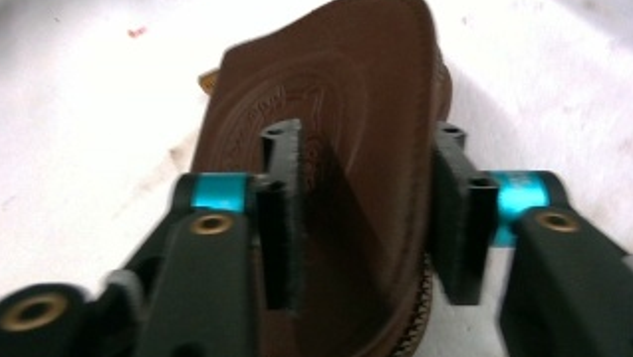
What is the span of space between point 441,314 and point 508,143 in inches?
2.15

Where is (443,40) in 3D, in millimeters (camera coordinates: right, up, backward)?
(46, 50, -156)

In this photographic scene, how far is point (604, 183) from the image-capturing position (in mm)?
113

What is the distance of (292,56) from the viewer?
12.7cm

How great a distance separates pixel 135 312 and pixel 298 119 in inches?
2.17

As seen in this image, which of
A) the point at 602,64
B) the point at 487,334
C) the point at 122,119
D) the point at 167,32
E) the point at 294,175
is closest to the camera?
the point at 294,175

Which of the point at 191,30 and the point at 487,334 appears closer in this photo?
the point at 487,334

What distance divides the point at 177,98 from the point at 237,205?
0.416 feet

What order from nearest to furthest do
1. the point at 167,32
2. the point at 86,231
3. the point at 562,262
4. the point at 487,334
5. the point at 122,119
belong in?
the point at 562,262, the point at 487,334, the point at 86,231, the point at 122,119, the point at 167,32

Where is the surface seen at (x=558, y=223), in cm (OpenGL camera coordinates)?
(4.1, -0.8, -7.2)

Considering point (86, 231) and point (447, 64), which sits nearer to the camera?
point (447, 64)

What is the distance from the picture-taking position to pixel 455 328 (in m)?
0.108

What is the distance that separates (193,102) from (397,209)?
0.124 meters

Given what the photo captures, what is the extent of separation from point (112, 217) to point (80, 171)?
3.6 cm

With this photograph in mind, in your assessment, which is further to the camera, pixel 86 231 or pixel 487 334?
pixel 86 231

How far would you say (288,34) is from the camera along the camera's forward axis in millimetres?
135

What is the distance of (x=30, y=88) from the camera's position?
240 millimetres

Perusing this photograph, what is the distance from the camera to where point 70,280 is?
0.160m

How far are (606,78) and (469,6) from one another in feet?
0.183

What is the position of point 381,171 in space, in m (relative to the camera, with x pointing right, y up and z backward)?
(0.015, 0.002, -0.098)

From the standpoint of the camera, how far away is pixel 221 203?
0.081 metres

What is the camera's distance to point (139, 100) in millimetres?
200

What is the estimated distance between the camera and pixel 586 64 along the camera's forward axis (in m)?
0.132
